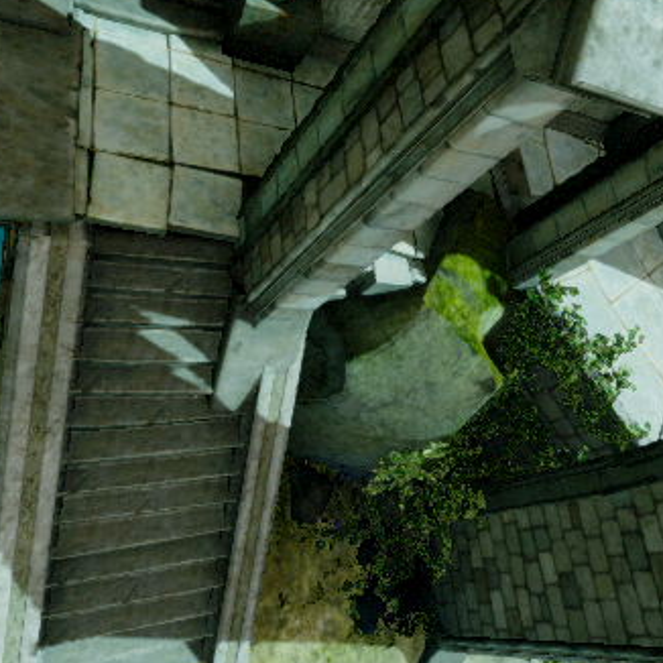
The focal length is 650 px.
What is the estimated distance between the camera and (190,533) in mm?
8747

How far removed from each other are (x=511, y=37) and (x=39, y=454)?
21.0ft

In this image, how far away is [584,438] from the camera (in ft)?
32.7

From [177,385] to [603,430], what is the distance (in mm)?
5989

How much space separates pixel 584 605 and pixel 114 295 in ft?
21.8

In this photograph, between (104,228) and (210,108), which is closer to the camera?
(104,228)

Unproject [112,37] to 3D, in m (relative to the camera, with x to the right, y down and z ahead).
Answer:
(-2.50, -3.45, 7.69)

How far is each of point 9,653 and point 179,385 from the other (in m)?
3.36

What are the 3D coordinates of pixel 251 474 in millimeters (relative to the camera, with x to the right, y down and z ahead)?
(-935, 1751, 8679)

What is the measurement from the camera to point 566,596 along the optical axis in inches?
326

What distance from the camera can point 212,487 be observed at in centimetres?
879

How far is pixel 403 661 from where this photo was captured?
35.9 ft

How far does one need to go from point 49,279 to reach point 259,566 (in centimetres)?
463

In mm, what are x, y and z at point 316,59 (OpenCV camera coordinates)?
(-186, -3860, 8962)

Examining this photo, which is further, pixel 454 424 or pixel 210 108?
pixel 454 424

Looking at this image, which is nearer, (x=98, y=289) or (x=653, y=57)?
(x=653, y=57)

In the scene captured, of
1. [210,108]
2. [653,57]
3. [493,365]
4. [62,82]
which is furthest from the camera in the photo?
[493,365]

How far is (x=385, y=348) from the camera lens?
8996 mm

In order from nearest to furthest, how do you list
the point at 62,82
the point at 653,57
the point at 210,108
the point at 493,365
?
1. the point at 653,57
2. the point at 62,82
3. the point at 210,108
4. the point at 493,365

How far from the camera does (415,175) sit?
189 inches

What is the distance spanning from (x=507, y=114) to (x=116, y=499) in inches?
255

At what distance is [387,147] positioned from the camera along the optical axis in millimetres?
4862

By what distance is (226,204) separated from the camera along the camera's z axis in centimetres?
768
